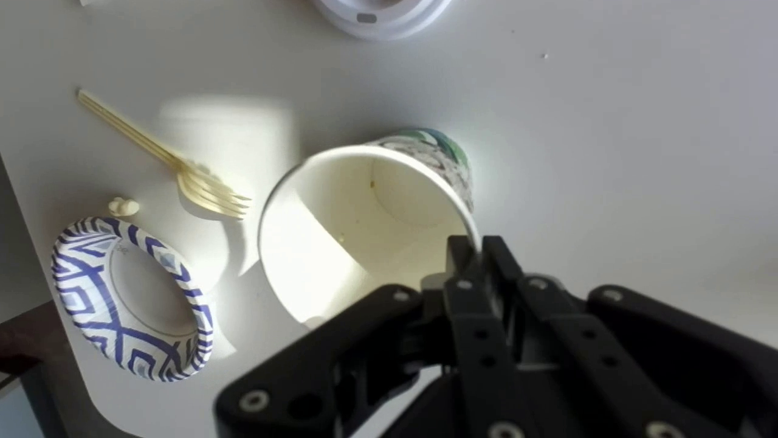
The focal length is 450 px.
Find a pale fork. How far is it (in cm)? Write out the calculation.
Pixel: (170, 159)
Edge pixels: (79, 102), (244, 215)
Apparent span = √((244 - 79)² + (215 - 102)²) = 200 px
Actual span ≈ 15.1 cm
Distance = focal length × actual span / apparent span = 450 × 15.1 / 200 = 34.0 cm
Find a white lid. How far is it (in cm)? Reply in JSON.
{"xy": [389, 25], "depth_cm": 23.5}
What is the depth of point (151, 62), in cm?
29.9
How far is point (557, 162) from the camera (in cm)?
24.6
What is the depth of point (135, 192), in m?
0.35
